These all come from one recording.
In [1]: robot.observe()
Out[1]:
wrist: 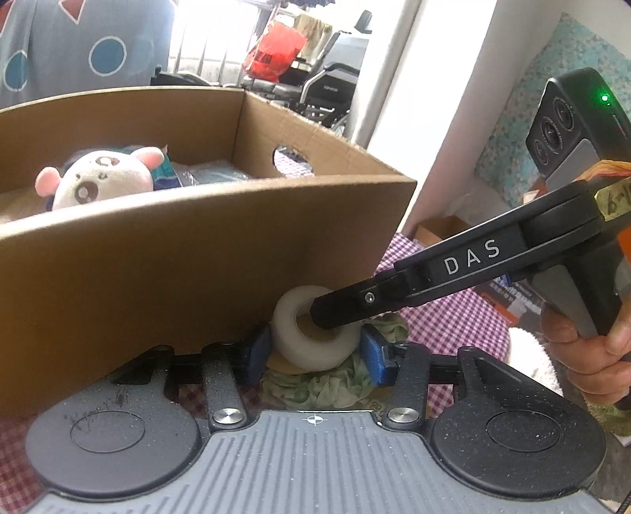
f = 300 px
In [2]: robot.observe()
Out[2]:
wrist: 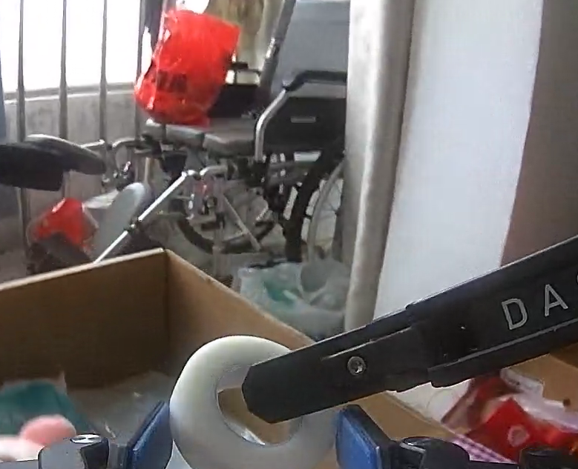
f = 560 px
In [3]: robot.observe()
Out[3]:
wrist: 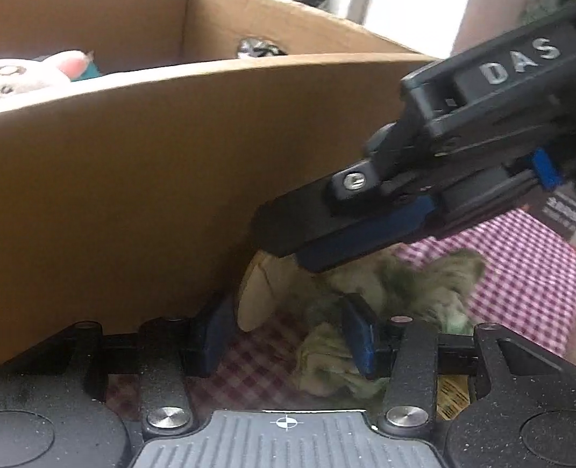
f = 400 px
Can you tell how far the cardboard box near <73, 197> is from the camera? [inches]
3.7

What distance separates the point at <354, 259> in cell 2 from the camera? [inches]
48.1

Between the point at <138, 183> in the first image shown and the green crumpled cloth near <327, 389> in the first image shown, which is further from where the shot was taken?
point at <138, 183> in the first image shown

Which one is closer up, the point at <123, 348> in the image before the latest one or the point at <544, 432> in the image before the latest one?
point at <123, 348> in the image before the latest one

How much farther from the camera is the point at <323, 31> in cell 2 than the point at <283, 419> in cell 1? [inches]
59.1

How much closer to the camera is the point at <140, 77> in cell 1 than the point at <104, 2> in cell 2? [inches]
20.1

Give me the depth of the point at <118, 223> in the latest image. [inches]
4.3

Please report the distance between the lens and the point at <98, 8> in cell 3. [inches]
11.2

